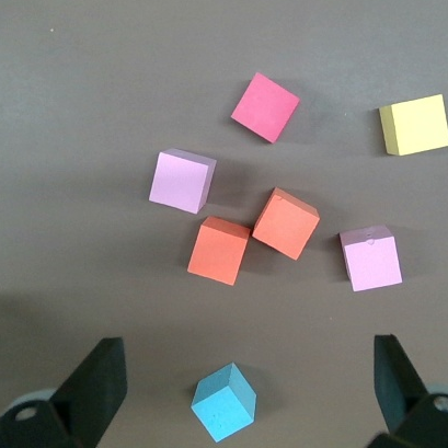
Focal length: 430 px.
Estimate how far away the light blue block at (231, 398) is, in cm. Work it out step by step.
Real span ~ 7.8 cm
Endpoints: (199, 420), (250, 386)
Span in pixels = sqrt((250 - 199)**2 + (420 - 386)**2) = 61 px
Distance = focal length * real span / span in pixels = 430 * 7.8 / 61 = 55.0 cm
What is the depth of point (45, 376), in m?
0.602
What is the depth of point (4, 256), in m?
0.577
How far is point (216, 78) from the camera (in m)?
0.537
